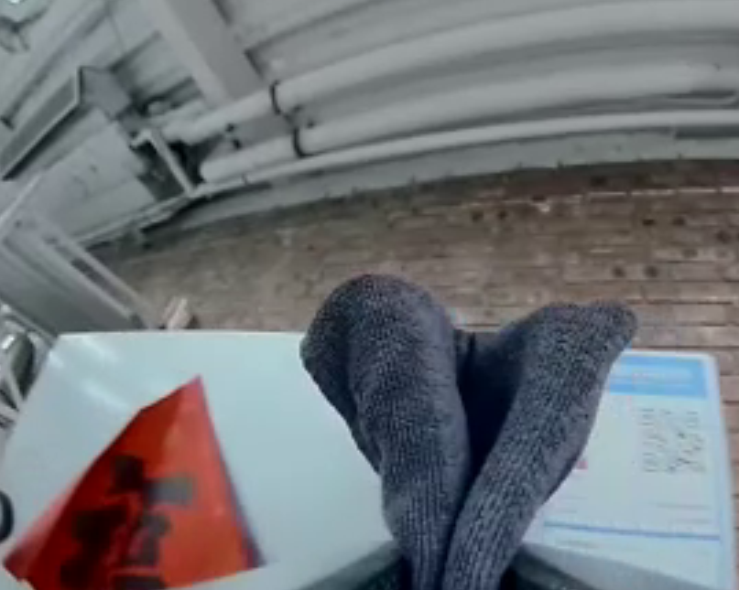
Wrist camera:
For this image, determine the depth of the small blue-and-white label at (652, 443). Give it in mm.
125
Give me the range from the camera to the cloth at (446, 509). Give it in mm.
87
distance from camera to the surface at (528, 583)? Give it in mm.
74
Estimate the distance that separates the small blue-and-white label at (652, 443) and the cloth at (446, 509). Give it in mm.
94
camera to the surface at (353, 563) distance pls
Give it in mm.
89
